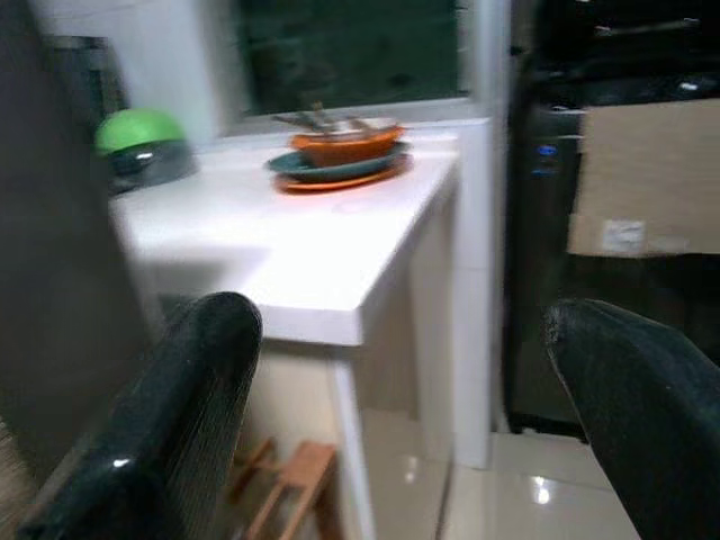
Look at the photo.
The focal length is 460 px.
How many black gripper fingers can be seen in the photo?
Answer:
Two
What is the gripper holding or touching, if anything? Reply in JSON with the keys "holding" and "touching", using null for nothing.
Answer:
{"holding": null, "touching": null}
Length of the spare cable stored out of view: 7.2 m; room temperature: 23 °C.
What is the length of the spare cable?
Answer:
7.2 m
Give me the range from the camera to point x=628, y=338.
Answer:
Approximately 7.5 centimetres
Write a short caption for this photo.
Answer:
Blurry view of a white kitchen counter with stacked dishes
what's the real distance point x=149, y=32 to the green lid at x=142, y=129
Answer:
Approximately 20.3 centimetres
